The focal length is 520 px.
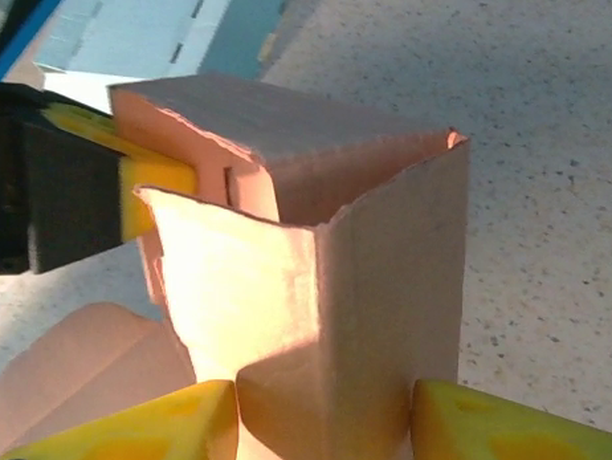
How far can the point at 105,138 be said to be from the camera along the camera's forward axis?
196 millimetres

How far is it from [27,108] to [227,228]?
151 millimetres

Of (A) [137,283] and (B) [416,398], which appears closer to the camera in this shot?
(B) [416,398]

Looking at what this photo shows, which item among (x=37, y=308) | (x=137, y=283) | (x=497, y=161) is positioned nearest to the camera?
(x=497, y=161)

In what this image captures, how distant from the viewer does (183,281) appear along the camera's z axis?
9.9cm

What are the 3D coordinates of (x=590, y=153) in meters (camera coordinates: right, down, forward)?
(0.153, -0.041, 0.273)

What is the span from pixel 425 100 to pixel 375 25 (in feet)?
0.27

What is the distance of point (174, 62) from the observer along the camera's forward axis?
0.43 meters

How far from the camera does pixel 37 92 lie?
0.21 m

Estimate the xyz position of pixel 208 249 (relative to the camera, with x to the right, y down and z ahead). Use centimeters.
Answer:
(-1.7, 0.3, 8.9)

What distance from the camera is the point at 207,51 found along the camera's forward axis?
1.314 feet

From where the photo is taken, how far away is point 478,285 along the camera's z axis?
0.902ft

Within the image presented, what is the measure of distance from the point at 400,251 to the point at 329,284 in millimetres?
19

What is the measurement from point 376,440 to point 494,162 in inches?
9.41

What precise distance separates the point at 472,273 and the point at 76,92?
1.355ft

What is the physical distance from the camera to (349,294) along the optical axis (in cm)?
7.7

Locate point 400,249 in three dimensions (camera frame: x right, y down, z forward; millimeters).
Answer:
(16, 3, 86)

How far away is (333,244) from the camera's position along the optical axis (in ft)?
0.23

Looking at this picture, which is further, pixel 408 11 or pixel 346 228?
pixel 408 11

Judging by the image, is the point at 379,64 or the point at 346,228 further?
the point at 379,64

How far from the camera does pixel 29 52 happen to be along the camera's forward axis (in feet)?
1.96

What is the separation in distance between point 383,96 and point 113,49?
0.907 ft

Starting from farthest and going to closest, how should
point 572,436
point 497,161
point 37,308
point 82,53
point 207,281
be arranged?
point 82,53 → point 37,308 → point 497,161 → point 207,281 → point 572,436
